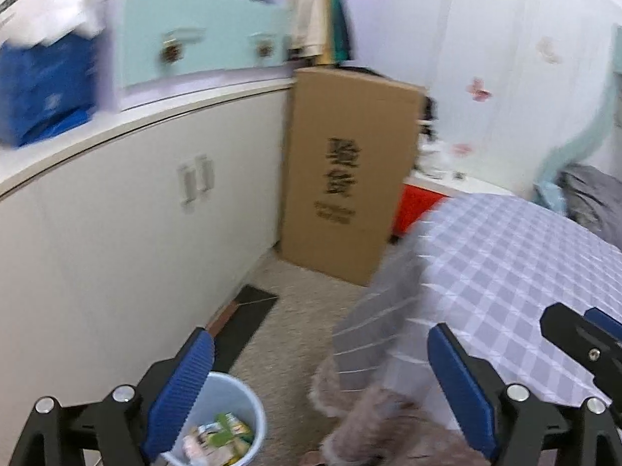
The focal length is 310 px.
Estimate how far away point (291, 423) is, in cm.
79.1
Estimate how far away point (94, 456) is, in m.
0.490
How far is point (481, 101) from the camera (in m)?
1.329
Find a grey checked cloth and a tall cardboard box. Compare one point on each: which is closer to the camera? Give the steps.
Grey checked cloth: pixel (482, 264), depth ≈ 32.7 cm
Tall cardboard box: pixel (354, 128), depth ≈ 97.6 cm
Compare the depths: 32.7 < 97.6
Closer: grey checked cloth
